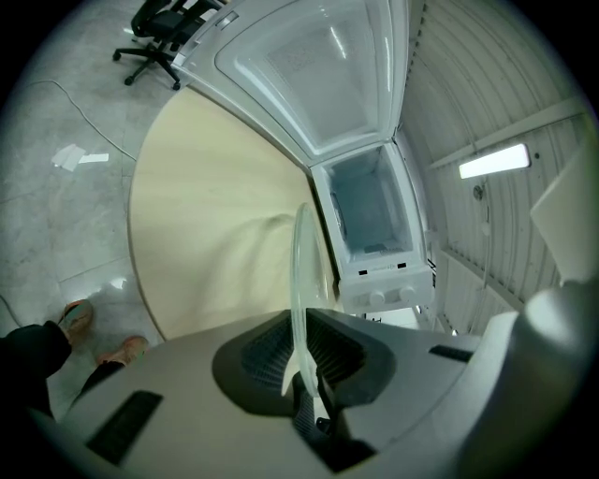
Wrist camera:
- camera proximity pixel x=356, y=268 vs pixel x=291, y=115: pixel x=291, y=115
- range to pixel x=207, y=255: 4.0 inches
- depth at pixel x=197, y=250: 3.8 inches
- depth at pixel x=377, y=150: 12.2 inches
- range to pixel x=297, y=144: 10.1 inches
